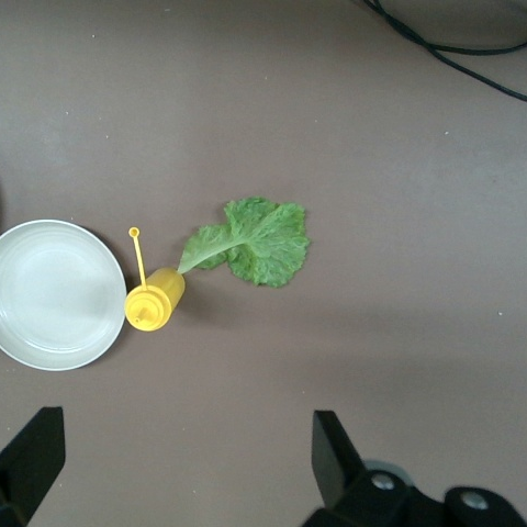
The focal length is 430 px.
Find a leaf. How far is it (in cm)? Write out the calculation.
Position in the image: (262, 242)
Edges: (197, 231), (307, 248)
Size in the image = √((307 − 197)² + (248 − 231)²) = 111 px
True size ≈ 14.2 cm
Distance = focal length × true size / size in the image = 430 × 14.2 / 111 = 55.0 cm
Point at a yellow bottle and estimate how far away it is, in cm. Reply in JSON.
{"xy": [149, 304], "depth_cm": 41.7}
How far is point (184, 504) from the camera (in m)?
0.610
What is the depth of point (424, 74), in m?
0.527
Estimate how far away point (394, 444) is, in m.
0.591
